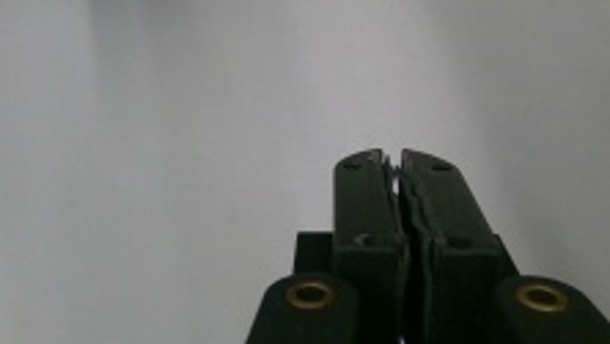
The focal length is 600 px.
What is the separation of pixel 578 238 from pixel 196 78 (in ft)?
0.465

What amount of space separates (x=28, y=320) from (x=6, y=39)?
120 mm

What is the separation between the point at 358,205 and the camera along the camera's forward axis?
87mm

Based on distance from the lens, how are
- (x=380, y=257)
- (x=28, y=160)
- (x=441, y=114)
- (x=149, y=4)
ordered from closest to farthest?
(x=380, y=257), (x=441, y=114), (x=28, y=160), (x=149, y=4)

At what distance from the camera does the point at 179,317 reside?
188mm

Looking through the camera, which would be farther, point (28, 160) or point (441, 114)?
point (28, 160)

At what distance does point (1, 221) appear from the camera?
21.4 cm

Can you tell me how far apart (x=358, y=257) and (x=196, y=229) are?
0.130m

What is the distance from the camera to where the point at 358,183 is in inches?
3.72

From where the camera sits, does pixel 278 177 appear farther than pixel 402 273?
Yes

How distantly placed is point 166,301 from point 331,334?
13.8cm

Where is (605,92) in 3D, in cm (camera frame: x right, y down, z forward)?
(9.8, -2.6, 19.0)

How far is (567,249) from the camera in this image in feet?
0.566

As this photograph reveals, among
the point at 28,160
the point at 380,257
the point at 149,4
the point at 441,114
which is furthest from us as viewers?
the point at 149,4

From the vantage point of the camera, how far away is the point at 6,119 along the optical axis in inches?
9.14

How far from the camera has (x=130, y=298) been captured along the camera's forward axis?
19.3cm

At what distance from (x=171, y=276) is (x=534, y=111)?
12.9cm

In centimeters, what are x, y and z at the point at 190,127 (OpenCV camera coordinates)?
(-4.0, -1.6, 21.6)

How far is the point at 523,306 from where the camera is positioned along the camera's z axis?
0.065 metres

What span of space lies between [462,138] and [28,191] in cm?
15.3

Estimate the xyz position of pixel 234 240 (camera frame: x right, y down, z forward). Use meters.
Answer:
(-0.022, 0.022, 0.195)

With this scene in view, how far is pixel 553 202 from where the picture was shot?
17.9cm

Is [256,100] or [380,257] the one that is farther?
[256,100]
